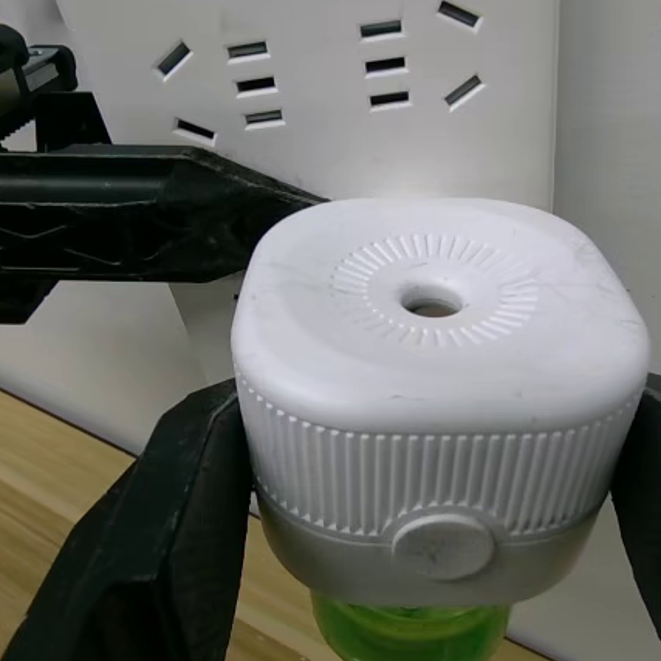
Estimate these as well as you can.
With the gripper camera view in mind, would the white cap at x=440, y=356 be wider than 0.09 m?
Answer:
no
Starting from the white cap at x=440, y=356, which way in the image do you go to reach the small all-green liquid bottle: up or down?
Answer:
down
